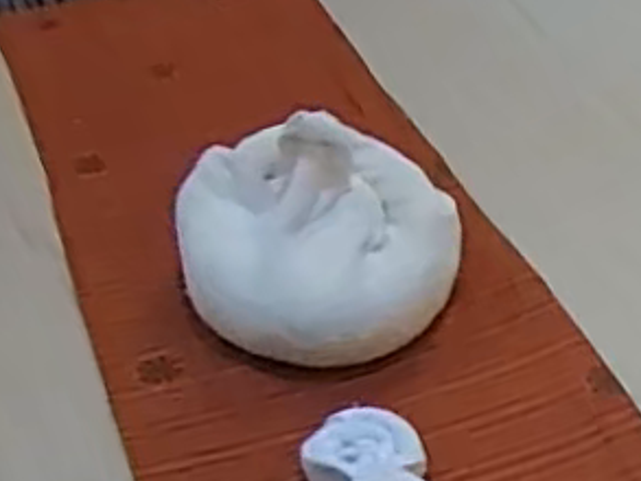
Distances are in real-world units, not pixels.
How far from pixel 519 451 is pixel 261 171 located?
0.28m

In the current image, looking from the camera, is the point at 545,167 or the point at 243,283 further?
the point at 545,167

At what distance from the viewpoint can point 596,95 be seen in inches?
55.37

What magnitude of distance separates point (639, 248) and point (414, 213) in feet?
2.45

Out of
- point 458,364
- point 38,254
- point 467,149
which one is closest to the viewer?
point 458,364

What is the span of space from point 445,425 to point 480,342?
0.08 meters

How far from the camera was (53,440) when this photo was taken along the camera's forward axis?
0.90 metres

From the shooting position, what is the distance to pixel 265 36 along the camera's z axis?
1.22 meters

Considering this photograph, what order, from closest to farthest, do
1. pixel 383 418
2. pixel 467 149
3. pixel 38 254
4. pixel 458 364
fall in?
1. pixel 383 418
2. pixel 458 364
3. pixel 38 254
4. pixel 467 149

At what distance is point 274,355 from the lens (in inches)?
33.59

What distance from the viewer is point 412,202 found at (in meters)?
0.88

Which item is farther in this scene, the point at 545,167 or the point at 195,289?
the point at 545,167

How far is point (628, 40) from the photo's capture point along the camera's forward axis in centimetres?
137.3

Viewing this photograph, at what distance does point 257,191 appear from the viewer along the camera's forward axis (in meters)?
0.91

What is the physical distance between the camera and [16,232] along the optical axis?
95.7cm

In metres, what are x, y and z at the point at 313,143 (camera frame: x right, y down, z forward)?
(-0.004, -0.068, 0.873)

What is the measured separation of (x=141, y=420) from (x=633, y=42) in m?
0.80

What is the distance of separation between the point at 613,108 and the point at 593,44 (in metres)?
0.09

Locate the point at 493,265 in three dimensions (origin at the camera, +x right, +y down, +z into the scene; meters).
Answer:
(0.131, 0.019, 0.917)

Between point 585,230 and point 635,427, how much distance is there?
2.490 ft

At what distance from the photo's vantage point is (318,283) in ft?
2.80

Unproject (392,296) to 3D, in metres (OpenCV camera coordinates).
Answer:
(0.050, 0.039, 0.843)

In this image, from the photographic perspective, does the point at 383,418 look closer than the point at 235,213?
Yes
